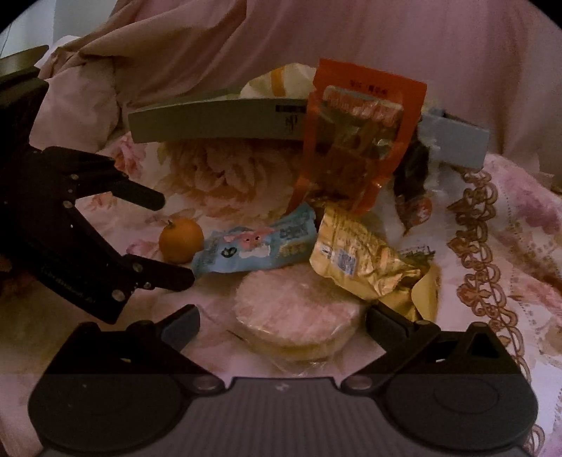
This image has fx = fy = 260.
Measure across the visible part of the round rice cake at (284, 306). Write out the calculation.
True span ≈ 6.5 cm
Opposite edges: (243, 278), (342, 346)
Apparent span = √((342 − 243)² + (346 − 278)²) = 120 px
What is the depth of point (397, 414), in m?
0.042
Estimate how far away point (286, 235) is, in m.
0.163
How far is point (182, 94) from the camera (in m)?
0.383
